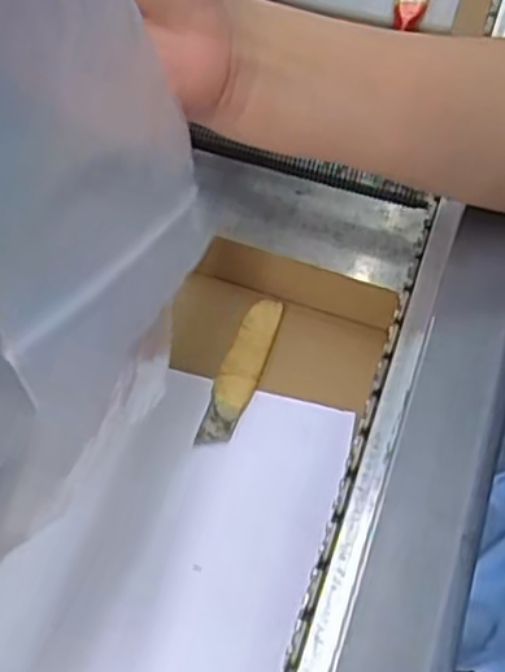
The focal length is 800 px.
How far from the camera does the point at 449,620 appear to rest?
11.80 inches

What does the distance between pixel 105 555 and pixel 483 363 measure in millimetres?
204

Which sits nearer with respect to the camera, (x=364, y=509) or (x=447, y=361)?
(x=364, y=509)

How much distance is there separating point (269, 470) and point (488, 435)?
0.139 meters

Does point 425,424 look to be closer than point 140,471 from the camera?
Yes

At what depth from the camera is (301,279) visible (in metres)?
0.482

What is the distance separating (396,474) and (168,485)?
5.86 inches

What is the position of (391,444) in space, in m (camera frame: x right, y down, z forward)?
(0.053, 0.041, 0.335)

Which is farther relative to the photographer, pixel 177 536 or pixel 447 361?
pixel 177 536

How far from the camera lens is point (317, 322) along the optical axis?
0.490 metres

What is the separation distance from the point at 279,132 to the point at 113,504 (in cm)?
21.9

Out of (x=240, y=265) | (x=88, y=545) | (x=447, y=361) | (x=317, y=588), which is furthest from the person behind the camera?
(x=240, y=265)

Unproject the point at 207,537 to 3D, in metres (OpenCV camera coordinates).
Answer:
(-0.025, 0.102, 0.424)

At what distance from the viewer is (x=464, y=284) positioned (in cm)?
37.1

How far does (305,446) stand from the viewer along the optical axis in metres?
0.450

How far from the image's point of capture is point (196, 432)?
1.462ft

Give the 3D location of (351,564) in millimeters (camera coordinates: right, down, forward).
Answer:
(34, 81, 308)

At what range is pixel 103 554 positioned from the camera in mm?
408

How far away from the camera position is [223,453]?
444mm

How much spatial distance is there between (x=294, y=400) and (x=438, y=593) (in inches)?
6.74

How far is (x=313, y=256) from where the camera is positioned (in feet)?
1.726

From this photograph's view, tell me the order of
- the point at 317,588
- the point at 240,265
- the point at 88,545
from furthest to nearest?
the point at 240,265 → the point at 88,545 → the point at 317,588
